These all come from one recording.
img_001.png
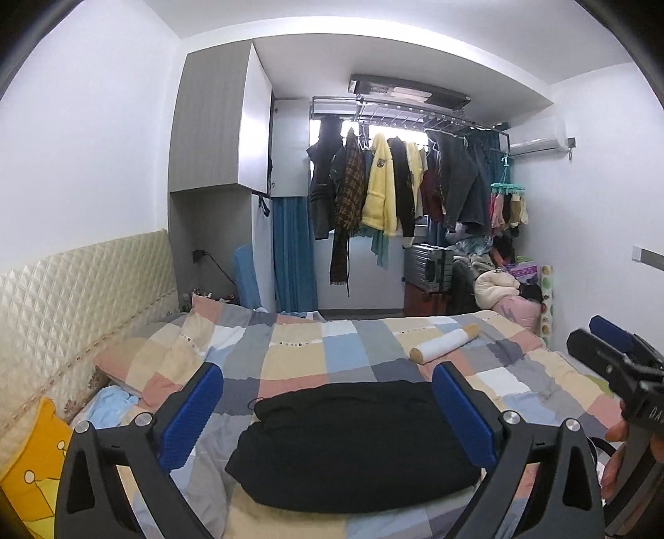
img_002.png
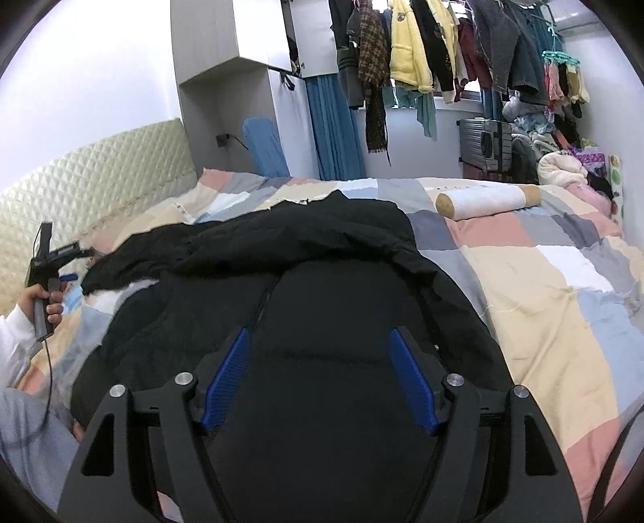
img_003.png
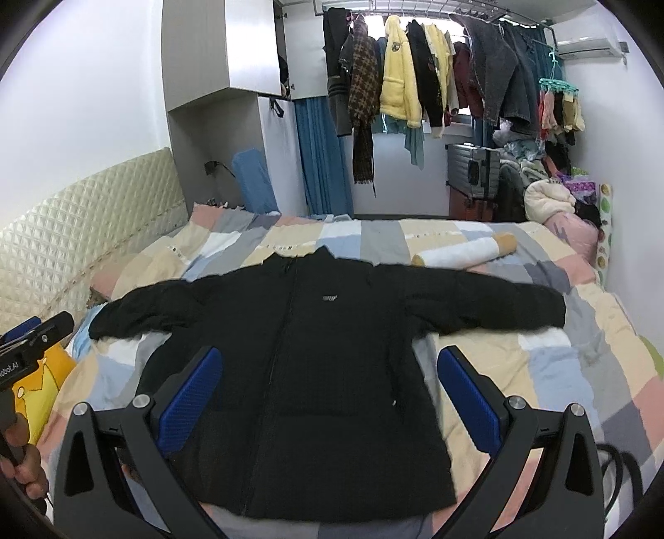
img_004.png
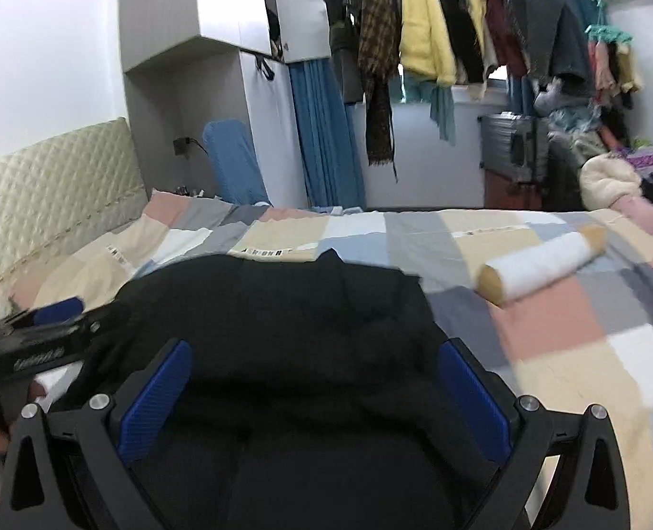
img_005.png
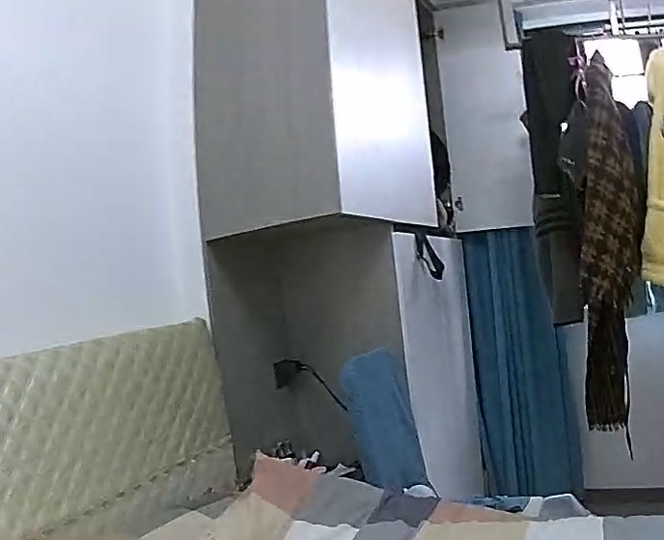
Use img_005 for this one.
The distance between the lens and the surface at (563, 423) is 2.33 m.
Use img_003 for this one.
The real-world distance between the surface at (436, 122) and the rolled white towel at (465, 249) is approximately 0.83 m.
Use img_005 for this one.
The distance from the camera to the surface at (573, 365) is 2.40 m.
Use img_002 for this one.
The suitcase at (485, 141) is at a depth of 1.34 m.
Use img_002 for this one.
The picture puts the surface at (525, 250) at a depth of 0.38 m.
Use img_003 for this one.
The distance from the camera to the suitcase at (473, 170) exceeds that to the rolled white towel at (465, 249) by 0.90 m.
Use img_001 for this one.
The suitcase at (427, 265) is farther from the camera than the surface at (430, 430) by 1.72 m.
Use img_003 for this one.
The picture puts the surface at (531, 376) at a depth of 0.36 m.
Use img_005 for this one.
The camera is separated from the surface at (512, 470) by 2.41 m.
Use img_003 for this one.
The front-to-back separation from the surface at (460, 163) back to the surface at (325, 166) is 0.42 m.
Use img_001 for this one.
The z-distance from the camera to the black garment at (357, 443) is 0.43 m.
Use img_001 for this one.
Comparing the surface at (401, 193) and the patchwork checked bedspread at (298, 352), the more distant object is the surface at (401, 193).
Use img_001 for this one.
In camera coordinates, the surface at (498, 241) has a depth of 2.04 m.
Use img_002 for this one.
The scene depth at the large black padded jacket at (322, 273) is 0.35 m.
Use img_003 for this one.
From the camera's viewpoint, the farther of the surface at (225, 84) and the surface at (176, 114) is the surface at (176, 114).
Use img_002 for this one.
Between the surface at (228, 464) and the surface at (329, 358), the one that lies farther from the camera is the surface at (329, 358).
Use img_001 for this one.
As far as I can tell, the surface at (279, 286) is 2.58 m from the camera.
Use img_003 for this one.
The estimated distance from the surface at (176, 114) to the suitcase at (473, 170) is 2.08 m.
